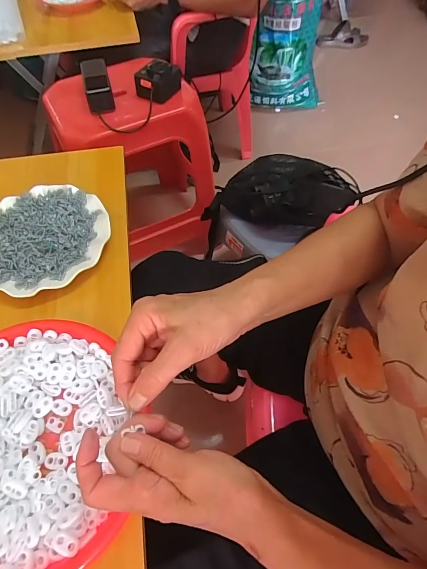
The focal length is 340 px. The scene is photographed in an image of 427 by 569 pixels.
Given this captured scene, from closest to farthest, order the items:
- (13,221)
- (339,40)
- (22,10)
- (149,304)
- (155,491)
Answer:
(155,491) < (149,304) < (13,221) < (22,10) < (339,40)

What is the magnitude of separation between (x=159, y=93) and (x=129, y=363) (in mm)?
637

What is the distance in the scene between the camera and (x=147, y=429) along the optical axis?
0.834 ft

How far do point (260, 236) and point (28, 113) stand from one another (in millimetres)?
1297

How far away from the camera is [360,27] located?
175.1 centimetres

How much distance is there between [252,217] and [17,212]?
17.71 inches

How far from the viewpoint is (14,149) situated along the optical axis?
1530 millimetres

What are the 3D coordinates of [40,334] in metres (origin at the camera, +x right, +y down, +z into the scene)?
(-0.196, 0.056, 0.364)

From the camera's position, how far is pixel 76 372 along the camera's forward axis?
0.350 m

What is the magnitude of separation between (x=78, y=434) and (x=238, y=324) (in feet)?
0.652

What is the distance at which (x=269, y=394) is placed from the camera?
21.85 inches

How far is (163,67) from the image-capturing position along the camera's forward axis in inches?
26.92

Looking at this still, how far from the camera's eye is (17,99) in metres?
1.348

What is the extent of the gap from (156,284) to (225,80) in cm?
85.3

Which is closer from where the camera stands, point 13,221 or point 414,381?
point 414,381

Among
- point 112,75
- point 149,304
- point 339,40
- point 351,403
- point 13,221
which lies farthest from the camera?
point 339,40

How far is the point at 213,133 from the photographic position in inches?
49.84

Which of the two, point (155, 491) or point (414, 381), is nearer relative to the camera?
point (155, 491)

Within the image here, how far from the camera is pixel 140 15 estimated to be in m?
0.879

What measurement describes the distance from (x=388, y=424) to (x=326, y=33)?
196.8cm

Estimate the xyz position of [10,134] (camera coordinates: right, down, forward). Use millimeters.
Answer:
(-923, -671, 1466)

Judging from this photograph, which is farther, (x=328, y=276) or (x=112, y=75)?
(x=112, y=75)

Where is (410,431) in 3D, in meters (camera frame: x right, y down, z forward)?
(0.149, 0.114, 0.274)
